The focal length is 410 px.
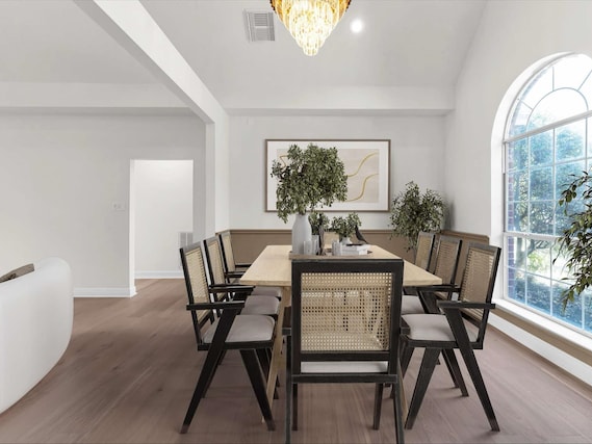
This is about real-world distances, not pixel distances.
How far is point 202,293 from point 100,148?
4141 millimetres

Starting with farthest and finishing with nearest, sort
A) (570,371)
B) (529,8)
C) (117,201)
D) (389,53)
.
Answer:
(117,201) > (389,53) > (529,8) > (570,371)

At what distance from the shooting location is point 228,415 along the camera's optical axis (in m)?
2.36

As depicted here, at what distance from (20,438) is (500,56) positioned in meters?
4.72

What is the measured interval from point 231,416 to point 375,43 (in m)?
4.15

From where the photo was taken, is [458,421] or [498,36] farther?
[498,36]

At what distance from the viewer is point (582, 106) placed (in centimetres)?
302

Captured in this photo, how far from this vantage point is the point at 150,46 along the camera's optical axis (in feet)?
9.64

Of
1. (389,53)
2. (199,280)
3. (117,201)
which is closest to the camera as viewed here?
(199,280)

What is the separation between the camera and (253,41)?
4.71m

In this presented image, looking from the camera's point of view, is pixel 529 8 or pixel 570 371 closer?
pixel 570 371

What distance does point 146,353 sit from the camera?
3446 millimetres

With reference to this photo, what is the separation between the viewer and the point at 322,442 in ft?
6.76

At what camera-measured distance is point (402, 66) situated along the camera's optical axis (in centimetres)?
496

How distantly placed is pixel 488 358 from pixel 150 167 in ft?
19.4

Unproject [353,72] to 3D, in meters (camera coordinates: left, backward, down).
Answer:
(-0.70, -5.04, -1.83)

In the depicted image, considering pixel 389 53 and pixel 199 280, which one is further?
pixel 389 53

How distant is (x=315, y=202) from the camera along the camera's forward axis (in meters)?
2.91

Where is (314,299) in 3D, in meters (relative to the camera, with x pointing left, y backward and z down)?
(-0.08, -1.79, 0.34)

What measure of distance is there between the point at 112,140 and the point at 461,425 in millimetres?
5372

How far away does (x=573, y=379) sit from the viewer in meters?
2.84

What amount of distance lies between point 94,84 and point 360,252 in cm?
405

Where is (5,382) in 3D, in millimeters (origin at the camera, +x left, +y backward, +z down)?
(1614, -2353, 891)
